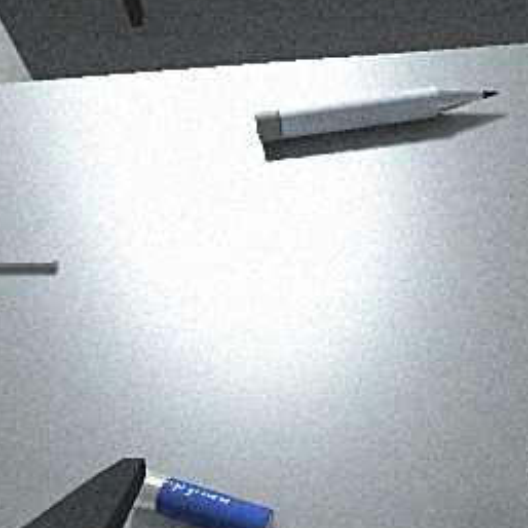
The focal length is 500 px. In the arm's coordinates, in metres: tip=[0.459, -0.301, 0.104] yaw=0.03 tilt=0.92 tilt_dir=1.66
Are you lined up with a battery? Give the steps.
Battery: pixel (206, 508)
Where the gripper would land if lowered straight down: (340, 498)
Offset right in the picture ≈ -0.038 m
Offset up in the picture ≈ -0.005 m
Picture right, in the arm's axes = (cos(yaw), sin(yaw)) = (cos(0.03), sin(0.03)) = (1.000, 0.030)
Picture up, in the arm's axes = (-sin(yaw), cos(yaw)) = (-0.030, 1.000)
Move = offset right × picture right + offset up × picture up = -0.038 × (1.000, 0.030) + (-0.005) × (-0.030, 1.000) = (-0.038, -0.006) m
New position = tip + move = (0.459, -0.301) + (-0.038, -0.006) = (0.421, -0.307) m
Distance to move = √((-0.038)² + (-0.006)²) = 0.038 m
Lined up (within 0.02 m)? 0.038 ≥ 0.02, so no
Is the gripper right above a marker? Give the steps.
Marker: pixel (362, 111)
Where the gripper would land if lowered straight down: (340, 498)
Offset right in the picture ≈ 0.018 m
Offset up in the picture ≈ 0.181 m
Picture right, in the arm's axes = (cos(yaw), sin(yaw)) = (cos(0.03), sin(0.03)) = (1.000, 0.030)
Picture up, in the arm's axes = (-sin(yaw), cos(yaw)) = (-0.030, 1.000)
Move = offset right × picture right + offset up × picture up = 0.018 × (1.000, 0.030) + 0.181 × (-0.030, 1.000) = (0.013, 0.182) m
New position = tip + move = (0.459, -0.301) + (0.013, 0.182) = (0.472, -0.119) m
Distance to move = √(0.013² + 0.182²) = 0.182 m
Lined up (within 0.02 m)? 0.182 ≥ 0.02, so no
